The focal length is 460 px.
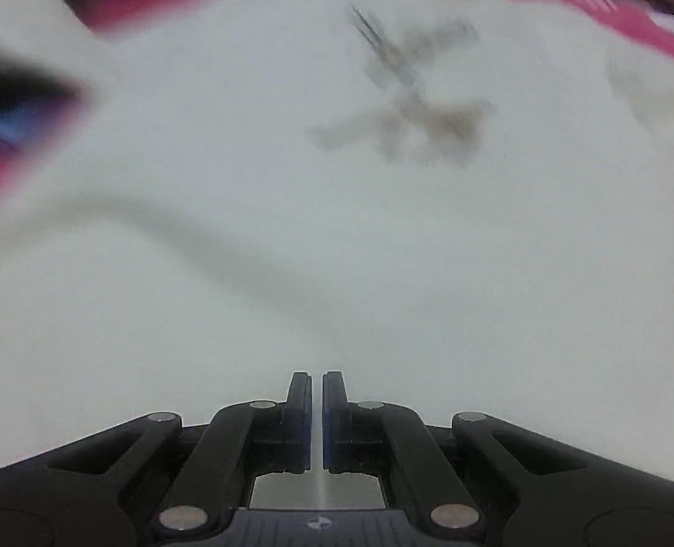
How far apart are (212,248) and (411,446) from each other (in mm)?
187

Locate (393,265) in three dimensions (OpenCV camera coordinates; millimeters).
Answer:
(27, -4, 225)

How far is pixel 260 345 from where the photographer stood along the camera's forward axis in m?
0.21

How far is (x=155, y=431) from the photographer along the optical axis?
0.270ft

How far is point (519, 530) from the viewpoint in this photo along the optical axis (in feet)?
0.18

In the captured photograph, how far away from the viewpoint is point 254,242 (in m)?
0.24

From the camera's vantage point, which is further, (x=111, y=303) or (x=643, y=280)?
(x=111, y=303)

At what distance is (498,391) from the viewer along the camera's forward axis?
0.18 meters

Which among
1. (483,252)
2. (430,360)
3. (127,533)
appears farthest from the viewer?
(483,252)

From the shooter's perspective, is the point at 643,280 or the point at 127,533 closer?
the point at 127,533

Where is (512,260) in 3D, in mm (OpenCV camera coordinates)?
(87, -7, 219)

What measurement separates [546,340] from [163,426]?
0.537 ft

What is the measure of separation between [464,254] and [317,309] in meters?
0.08

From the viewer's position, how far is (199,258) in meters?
0.24

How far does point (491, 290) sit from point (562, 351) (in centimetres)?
4.5

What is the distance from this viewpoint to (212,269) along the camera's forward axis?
23.6 cm

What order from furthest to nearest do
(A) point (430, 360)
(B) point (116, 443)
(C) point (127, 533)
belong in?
1. (A) point (430, 360)
2. (B) point (116, 443)
3. (C) point (127, 533)

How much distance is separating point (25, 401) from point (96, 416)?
0.05 meters

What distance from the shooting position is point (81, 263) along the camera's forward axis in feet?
0.81

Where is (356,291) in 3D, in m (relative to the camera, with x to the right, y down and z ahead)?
(0.009, 0.009, 0.219)

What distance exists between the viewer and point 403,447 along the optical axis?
0.269 feet

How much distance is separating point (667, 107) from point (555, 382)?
0.25 meters
